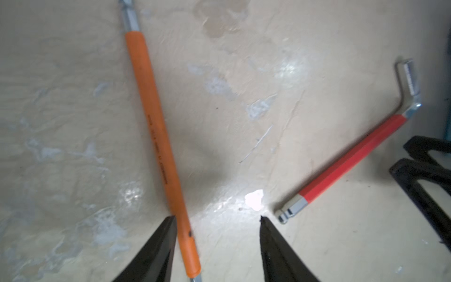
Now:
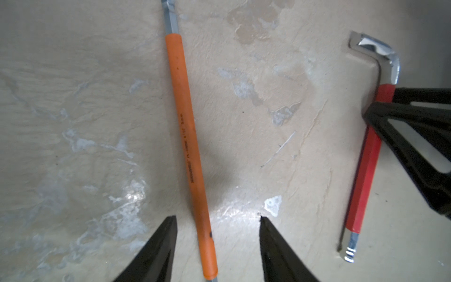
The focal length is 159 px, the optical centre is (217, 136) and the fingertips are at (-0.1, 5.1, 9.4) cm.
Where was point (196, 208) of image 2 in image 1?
[173, 209]
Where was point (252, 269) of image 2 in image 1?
[237, 264]
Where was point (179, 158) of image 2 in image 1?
[152, 160]
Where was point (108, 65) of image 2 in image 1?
[67, 69]
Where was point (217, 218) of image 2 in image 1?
[198, 217]
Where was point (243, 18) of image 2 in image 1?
[210, 10]
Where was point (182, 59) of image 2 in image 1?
[145, 58]
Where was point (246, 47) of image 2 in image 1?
[215, 41]
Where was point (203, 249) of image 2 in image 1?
[184, 248]
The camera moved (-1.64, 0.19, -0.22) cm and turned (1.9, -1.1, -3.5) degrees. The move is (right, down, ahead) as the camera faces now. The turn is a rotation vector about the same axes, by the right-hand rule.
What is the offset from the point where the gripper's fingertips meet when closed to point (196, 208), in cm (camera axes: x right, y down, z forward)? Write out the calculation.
Match in image 1: (173, 209)
Lens distortion: small
With the camera's turn undone = (173, 209) rotated by (-1.9, 1.1, 3.5) degrees = (171, 212)
Parallax in x = 171 − 196 = -25 px
Pixels from centre = 171 − 217 = -46 px
Depth = (focal length × move right − pixels from centre × move ahead) ÷ parallax = (159 × (-1.64) − (-46) × (-0.22)) ÷ (-25) = (-260.76 − 10.12) ÷ (-25) = -270.88 ÷ (-25) = 10.8 cm
Right of the camera ≈ -1.4 cm
Down from the camera ≈ 4.6 cm
Offset = (right, down, depth) − fingertips = (-1.4, 4.6, 10.8) − (-0.1, 5.1, 9.4) = (-1.3, -0.5, 1.4) cm
Would closing now pinch that exact spot? maybe
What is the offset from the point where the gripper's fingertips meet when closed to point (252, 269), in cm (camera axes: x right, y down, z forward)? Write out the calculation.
Match in image 1: (237, 264)
Lens distortion: small
With the camera's turn undone = (237, 264) rotated by (-1.9, 1.1, 3.5) degrees = (232, 274)
Parallax in x = 232 − 252 = -20 px
Pixels from centre = 232 − 217 = 15 px
Depth = (focal length × move right − pixels from centre × move ahead) ÷ parallax = (159 × (-1.64) − 15 × (-0.22)) ÷ (-20) = (-260.76 − (-3.3)) ÷ (-20) = -257.46 ÷ (-20) = 12.9 cm
Right of the camera ≈ 2.9 cm
Down from the camera ≈ 10.2 cm
Offset = (right, down, depth) − fingertips = (2.9, 10.2, 12.9) − (-0.1, 5.1, 9.4) = (3.0, 5.1, 3.5) cm
Would closing now pinch that exact spot? no
